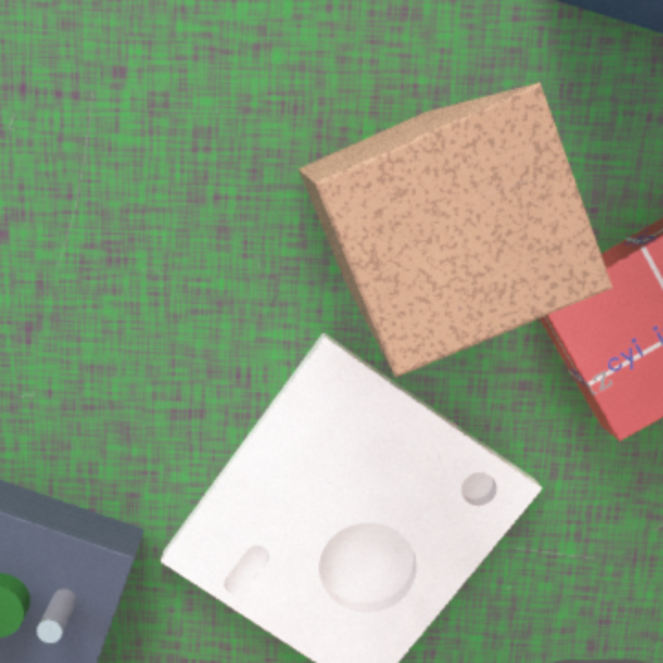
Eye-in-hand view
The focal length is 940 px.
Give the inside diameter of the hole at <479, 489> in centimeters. 1.4
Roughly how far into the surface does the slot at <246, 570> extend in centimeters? 0.5
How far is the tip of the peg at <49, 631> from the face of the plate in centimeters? 2.6
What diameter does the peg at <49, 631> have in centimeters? 0.9
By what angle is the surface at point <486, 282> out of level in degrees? 0
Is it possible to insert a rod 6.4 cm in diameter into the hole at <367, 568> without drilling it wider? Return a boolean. false
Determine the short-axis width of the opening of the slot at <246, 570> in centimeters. 1.0
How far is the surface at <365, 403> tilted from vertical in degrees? 90
